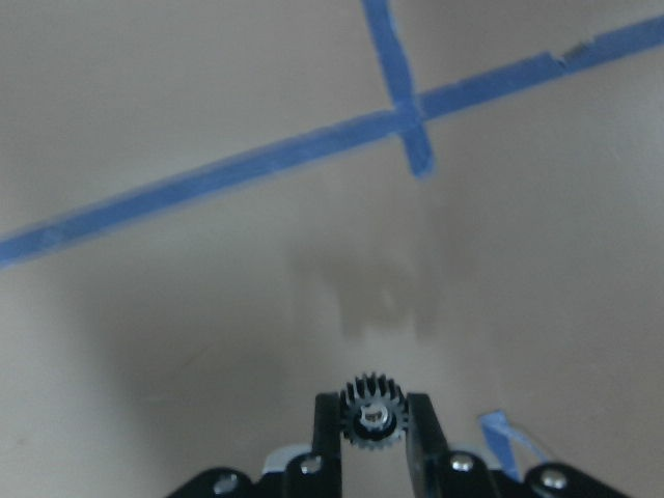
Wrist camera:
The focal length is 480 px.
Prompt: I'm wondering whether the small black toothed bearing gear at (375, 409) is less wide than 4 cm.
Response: yes

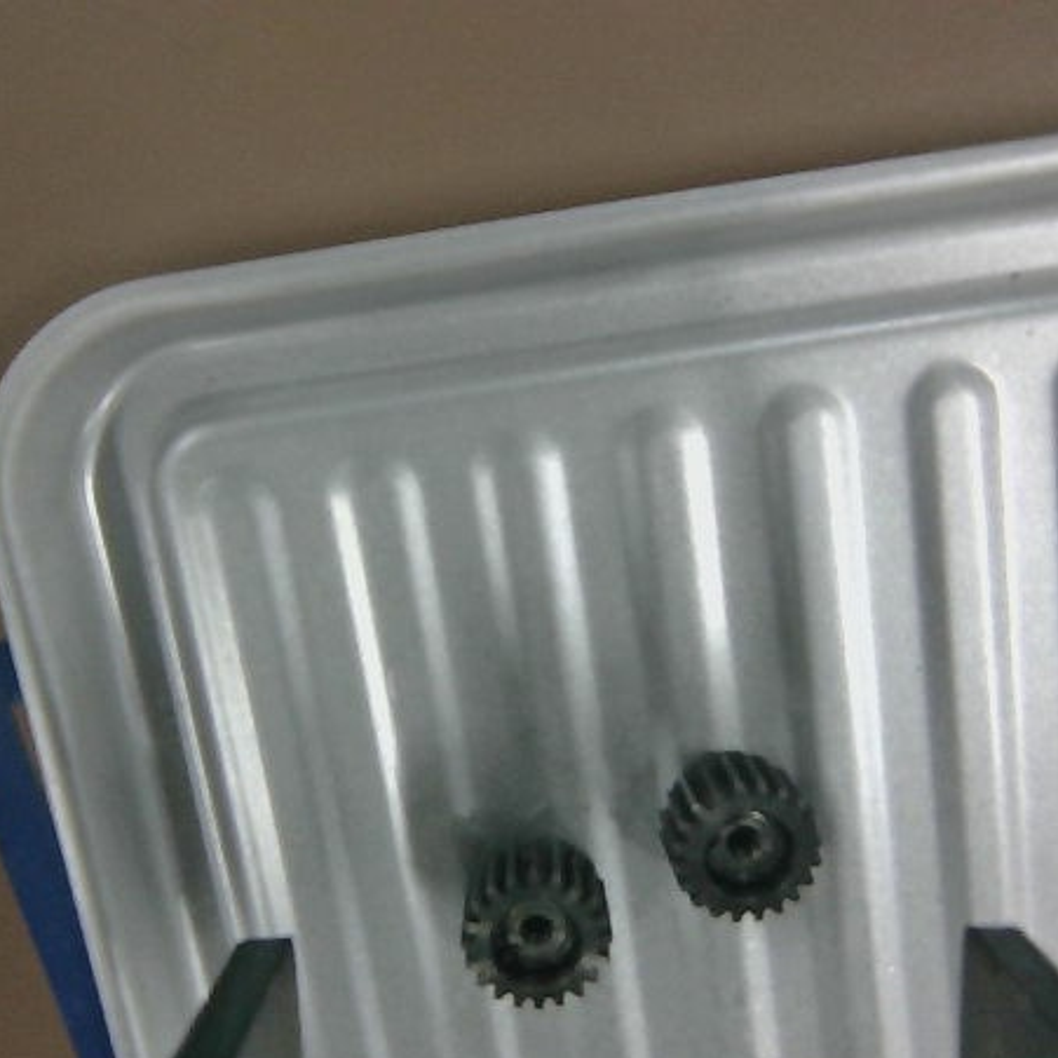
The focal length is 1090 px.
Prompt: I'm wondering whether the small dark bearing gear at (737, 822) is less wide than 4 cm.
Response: yes

